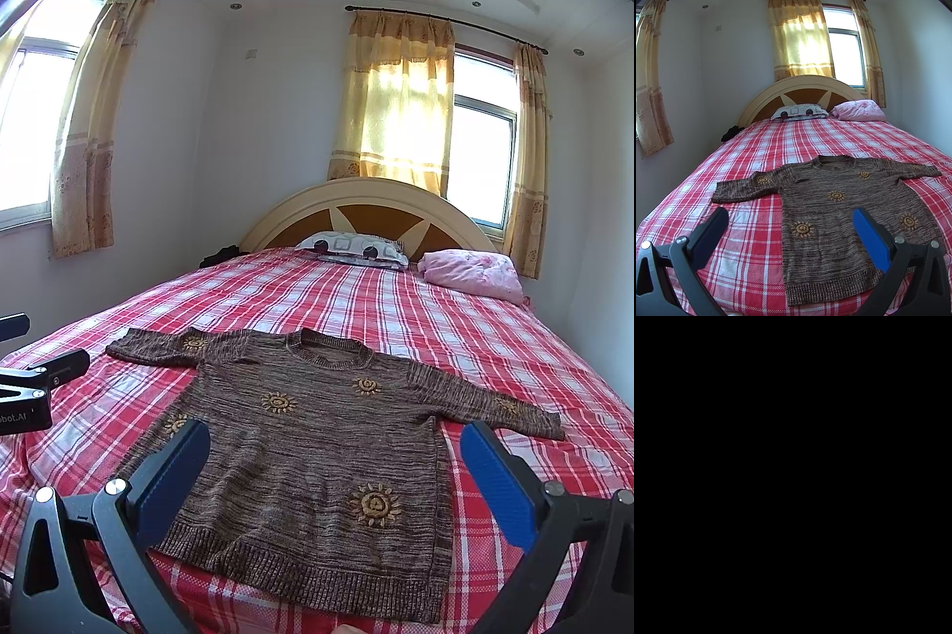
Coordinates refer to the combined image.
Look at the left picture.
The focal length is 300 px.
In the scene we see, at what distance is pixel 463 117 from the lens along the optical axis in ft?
5.264

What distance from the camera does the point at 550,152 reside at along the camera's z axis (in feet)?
4.718

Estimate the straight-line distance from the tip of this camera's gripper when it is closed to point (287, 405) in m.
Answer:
0.350

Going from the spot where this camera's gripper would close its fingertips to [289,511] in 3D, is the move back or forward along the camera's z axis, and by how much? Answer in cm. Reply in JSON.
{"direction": "forward", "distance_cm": 14.3}

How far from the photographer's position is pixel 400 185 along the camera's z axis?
69.92 inches

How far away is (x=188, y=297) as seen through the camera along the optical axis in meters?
0.911

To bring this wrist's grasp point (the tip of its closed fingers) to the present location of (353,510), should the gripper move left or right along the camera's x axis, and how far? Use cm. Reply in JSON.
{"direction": "right", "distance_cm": 2.8}

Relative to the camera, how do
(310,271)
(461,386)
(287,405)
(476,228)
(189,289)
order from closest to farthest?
1. (287,405)
2. (461,386)
3. (189,289)
4. (310,271)
5. (476,228)

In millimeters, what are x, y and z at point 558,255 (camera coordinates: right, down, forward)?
(1760, -490, 1653)

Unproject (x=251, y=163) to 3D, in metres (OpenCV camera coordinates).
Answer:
(-0.497, -1.162, 2.019)

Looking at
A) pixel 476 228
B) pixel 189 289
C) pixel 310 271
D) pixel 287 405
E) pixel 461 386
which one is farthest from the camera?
pixel 476 228

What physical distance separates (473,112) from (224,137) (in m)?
1.883

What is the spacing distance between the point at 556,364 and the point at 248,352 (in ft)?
2.761

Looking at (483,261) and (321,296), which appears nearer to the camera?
(321,296)

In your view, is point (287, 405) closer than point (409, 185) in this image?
Yes

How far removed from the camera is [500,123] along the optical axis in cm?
154.6

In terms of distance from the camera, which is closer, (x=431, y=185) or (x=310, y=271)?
(x=310, y=271)

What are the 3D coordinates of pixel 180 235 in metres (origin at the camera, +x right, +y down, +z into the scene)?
(-1.056, -0.640, 2.096)

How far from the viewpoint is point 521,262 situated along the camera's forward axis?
65.97 inches

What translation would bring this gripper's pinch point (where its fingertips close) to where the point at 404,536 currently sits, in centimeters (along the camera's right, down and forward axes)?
(7.8, 17.9, 11.0)

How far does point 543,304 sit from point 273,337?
6.933 feet

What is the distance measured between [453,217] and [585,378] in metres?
1.424

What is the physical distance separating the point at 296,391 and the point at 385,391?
156 millimetres

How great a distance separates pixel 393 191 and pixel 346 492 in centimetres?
188.0

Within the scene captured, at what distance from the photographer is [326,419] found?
0.437 metres

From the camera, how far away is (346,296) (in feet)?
3.500

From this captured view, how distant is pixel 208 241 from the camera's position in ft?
7.430
